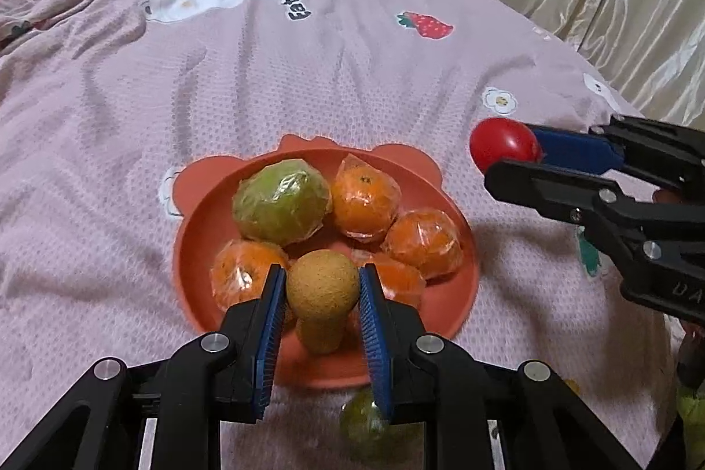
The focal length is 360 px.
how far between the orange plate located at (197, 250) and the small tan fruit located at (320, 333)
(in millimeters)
74
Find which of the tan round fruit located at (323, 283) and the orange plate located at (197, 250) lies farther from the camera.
orange plate
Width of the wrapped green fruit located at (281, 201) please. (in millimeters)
50
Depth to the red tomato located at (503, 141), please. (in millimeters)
128
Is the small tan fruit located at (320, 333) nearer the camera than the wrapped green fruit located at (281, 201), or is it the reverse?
small tan fruit
